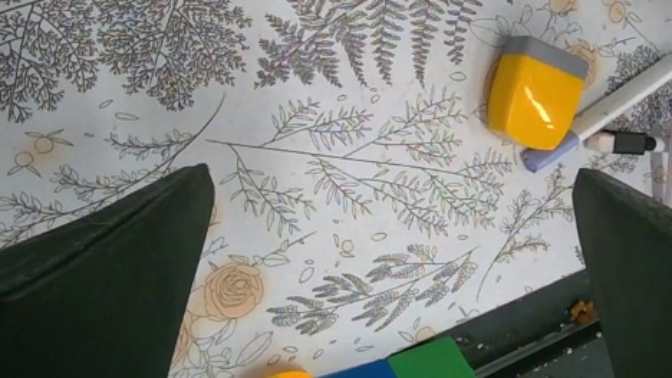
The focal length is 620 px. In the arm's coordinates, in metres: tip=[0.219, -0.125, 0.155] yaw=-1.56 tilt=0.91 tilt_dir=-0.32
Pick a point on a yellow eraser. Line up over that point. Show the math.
Yellow eraser: at (542, 72)
Spot straight below the gripper: (271, 136)
Error right in the image ≈ 0.130 m
Error up in the image ≈ 0.031 m
Image right, in the arm's axes = (cos(yaw), sin(yaw)) = (cos(-1.56), sin(-1.56)) = (0.011, -1.000)
Image up, in the arm's axes = (-sin(yaw), cos(yaw)) = (1.000, 0.011)
Move = error right · image right + error up · image up = 0.130 · (0.011, -1.000) + 0.031 · (1.000, 0.011) = (0.032, -0.130) m
Goal = tip + move = (0.219, -0.125) + (0.032, -0.130) = (0.251, -0.255) m
Distance to move = √(0.032² + (-0.130)²) = 0.134 m
Lined up already (within 0.02 m)? 0.134 ≥ 0.02, so no
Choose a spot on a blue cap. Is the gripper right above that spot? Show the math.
Blue cap: at (537, 158)
Spot straight below the gripper: (271, 136)
Error right in the image ≈ 0.140 m
Error up in the image ≈ -0.015 m
Image right, in the arm's axes = (cos(yaw), sin(yaw)) = (cos(-1.56), sin(-1.56)) = (0.011, -1.000)
Image up, in the arm's axes = (-sin(yaw), cos(yaw)) = (1.000, 0.011)
Move = error right · image right + error up · image up = 0.140 · (0.011, -1.000) + (-0.015) · (1.000, 0.011) = (-0.013, -0.140) m
Goal = tip + move = (0.219, -0.125) + (-0.013, -0.140) = (0.206, -0.265) m
Distance to move = √((-0.013)² + (-0.140)²) = 0.141 m
Lined up (within 0.02 m)? 0.141 ≥ 0.02, so no
